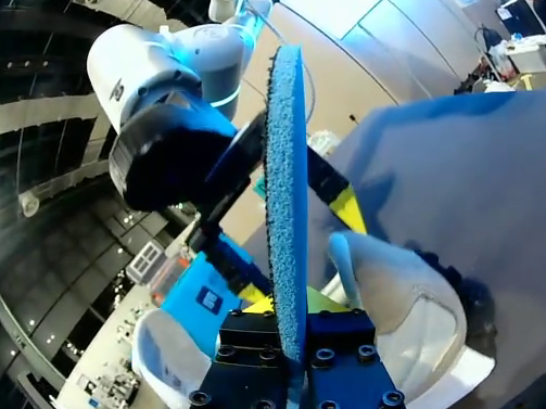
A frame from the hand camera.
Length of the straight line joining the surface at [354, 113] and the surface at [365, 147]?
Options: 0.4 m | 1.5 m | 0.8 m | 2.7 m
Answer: 1.5 m
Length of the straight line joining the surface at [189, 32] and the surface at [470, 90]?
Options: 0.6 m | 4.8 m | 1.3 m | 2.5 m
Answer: 2.5 m
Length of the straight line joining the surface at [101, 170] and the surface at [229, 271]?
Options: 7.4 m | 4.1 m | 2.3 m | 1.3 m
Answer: 7.4 m
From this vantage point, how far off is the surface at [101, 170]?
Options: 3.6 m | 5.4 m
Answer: 5.4 m
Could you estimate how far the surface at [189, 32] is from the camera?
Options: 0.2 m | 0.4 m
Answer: 0.2 m
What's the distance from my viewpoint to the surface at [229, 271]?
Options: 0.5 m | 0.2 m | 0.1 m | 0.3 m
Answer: 0.2 m
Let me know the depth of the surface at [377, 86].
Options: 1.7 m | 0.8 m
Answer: 1.7 m
